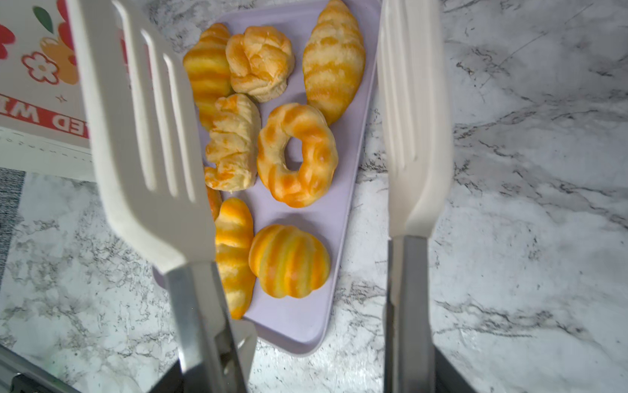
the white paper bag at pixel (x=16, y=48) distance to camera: 25.9 centimeters.
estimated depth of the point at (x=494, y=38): 23.6 centimeters.
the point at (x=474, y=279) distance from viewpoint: 22.1 centimeters.
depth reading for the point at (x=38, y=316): 47.8 centimeters.
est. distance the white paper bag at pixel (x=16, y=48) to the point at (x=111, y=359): 39.5 centimeters.
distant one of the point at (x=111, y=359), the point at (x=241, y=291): The point at (x=111, y=359).
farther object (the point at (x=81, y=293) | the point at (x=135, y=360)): The point at (x=81, y=293).
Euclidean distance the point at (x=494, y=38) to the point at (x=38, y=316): 80.8 centimeters.
